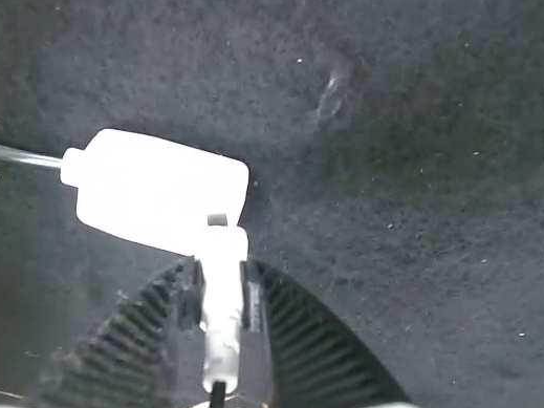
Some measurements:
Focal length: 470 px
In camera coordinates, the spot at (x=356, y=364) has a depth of 9.3 cm.
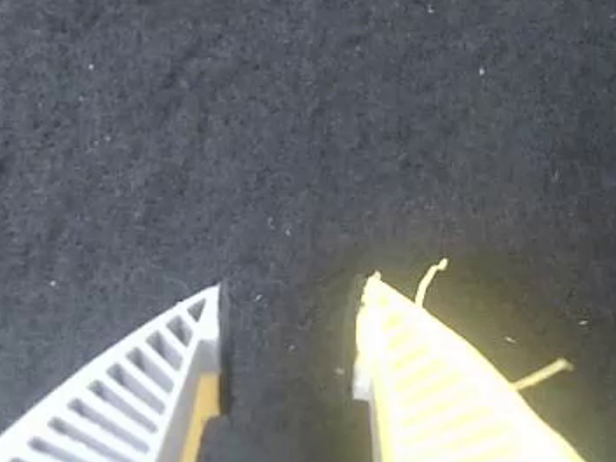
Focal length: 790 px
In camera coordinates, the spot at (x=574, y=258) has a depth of 16.5 cm.
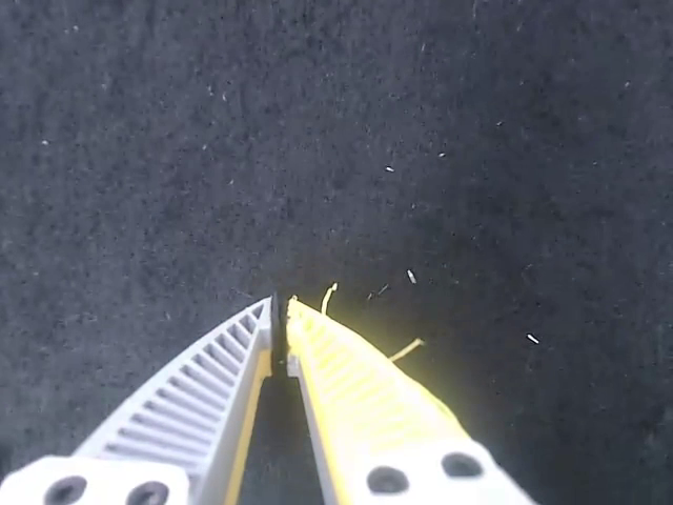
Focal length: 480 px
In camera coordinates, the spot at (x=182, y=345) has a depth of 12.9 cm.
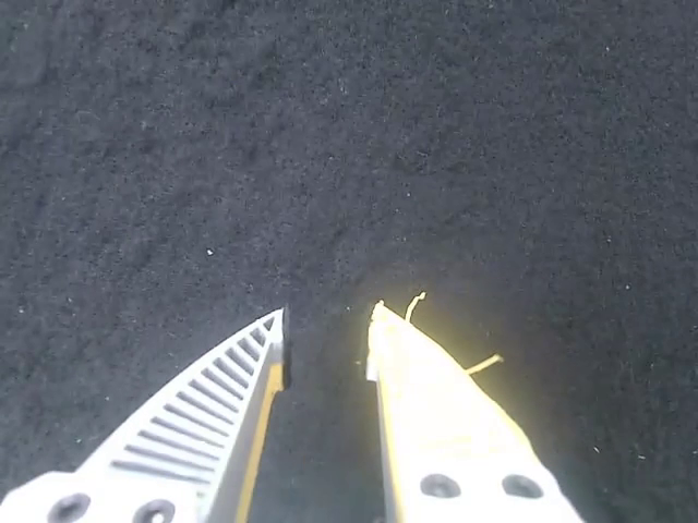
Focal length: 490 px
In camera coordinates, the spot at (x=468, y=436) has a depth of 8.6 cm.
